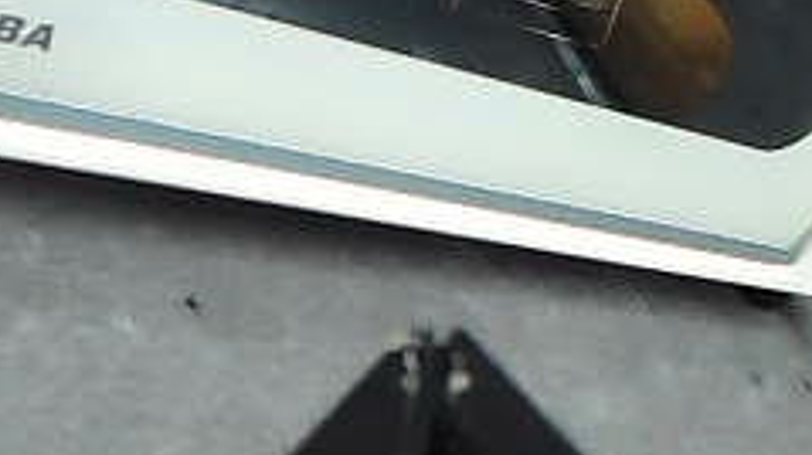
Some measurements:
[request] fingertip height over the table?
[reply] The tips are 0.132 meters up.
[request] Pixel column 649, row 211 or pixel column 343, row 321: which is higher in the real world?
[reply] Pixel column 649, row 211 is higher.
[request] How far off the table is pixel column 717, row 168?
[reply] It's 0.060 meters up.
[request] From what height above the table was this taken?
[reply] The camera is at 0.206 meters.
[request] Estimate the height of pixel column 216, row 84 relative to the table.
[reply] It's 0.052 meters up.
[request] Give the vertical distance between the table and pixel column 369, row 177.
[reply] Its height is 0.036 meters.
